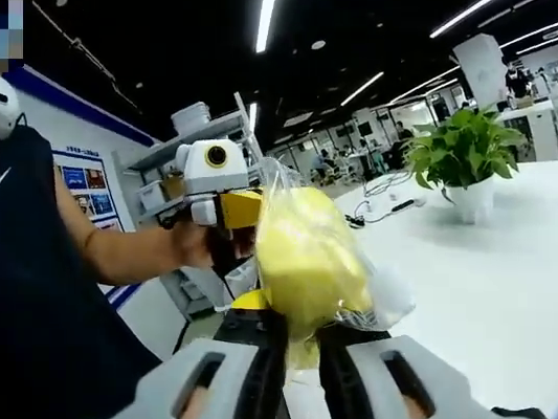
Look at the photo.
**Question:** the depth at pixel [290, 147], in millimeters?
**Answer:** Pixel [290, 147] sits about 5654 mm away.

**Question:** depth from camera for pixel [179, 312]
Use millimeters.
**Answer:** Estimated at 2133 mm.

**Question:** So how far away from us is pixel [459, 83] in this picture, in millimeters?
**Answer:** Maybe 3406 mm.

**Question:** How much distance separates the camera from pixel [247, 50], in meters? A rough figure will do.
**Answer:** Around 2.47 m.

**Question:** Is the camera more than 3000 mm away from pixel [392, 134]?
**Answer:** Yes

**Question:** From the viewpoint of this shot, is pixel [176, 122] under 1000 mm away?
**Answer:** No

